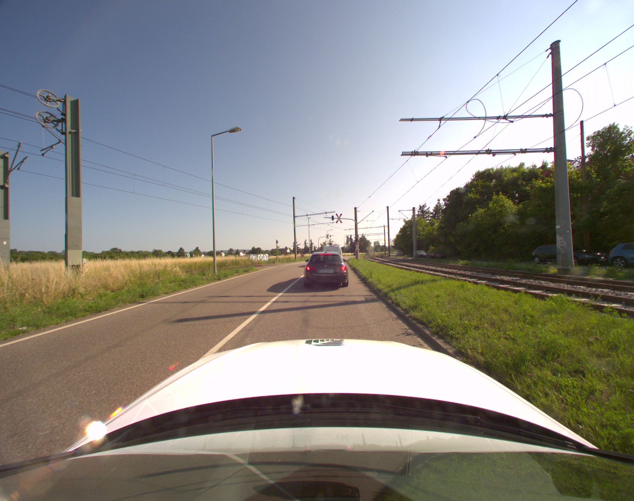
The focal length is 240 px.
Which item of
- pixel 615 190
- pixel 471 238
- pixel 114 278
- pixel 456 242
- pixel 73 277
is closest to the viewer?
pixel 73 277

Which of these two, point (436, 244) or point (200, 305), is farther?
point (436, 244)

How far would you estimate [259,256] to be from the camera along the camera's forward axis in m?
33.5

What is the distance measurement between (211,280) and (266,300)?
5866 mm

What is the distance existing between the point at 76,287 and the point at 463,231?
33.0 metres

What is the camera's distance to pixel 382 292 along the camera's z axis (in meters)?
7.70

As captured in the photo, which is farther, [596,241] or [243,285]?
[596,241]

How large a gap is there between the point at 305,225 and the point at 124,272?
100 feet

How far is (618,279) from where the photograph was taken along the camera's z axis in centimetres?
877

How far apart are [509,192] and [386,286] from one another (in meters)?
32.6

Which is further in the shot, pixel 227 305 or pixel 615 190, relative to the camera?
pixel 615 190

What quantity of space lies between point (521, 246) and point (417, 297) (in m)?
23.7

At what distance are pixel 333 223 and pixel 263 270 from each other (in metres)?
20.2

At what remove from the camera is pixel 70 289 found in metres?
7.01

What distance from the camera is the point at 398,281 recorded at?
8.65 m

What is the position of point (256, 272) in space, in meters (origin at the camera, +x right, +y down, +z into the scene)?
(-4.53, 1.63, 16.70)

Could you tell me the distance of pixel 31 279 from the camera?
731 centimetres

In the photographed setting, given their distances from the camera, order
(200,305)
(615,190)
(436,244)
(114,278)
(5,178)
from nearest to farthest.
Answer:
(200,305) → (114,278) → (5,178) → (615,190) → (436,244)

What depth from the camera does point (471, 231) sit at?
2780cm

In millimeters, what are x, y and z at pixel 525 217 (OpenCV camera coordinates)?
(19859, -3029, 23111)

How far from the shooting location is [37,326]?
4863 millimetres

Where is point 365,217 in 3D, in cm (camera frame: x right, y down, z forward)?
(627, -441, 3354)

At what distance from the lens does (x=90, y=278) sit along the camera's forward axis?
26.4 ft
